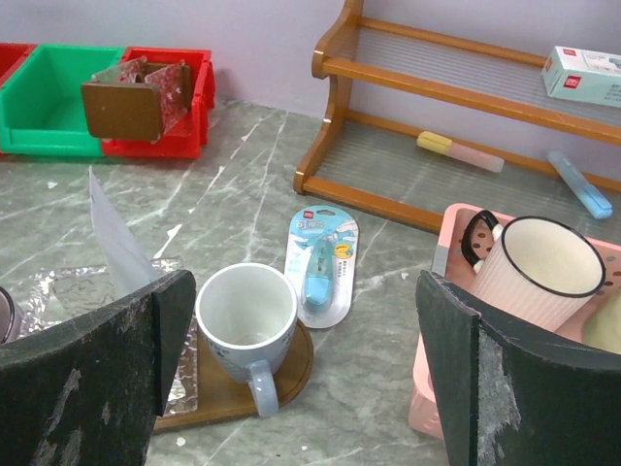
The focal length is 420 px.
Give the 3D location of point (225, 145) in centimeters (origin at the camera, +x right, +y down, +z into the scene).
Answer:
(-11.8, -12.3, 59.0)

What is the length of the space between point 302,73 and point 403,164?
0.662 feet

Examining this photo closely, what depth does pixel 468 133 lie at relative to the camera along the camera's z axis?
58.5 centimetres

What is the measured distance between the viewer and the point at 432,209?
52.3cm

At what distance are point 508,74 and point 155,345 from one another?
49.7 centimetres

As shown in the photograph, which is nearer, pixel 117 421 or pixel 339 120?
pixel 117 421

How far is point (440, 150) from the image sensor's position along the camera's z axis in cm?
56.6

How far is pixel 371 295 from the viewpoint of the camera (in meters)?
0.435

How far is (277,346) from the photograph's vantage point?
28.3 cm

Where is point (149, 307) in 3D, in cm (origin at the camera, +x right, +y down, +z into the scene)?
(-4.3, 2.0, 11.4)

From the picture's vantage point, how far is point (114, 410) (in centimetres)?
9.5

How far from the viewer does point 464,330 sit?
0.326ft

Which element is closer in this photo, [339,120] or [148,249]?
[148,249]

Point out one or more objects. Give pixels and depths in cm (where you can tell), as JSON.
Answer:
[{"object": "cream black-rimmed mug", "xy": [537, 267]}, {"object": "white mug", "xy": [245, 311], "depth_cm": 33.1}, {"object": "tray", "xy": [287, 373], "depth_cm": 34.5}]

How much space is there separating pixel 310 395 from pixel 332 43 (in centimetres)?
35.5

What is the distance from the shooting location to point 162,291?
4.85 inches
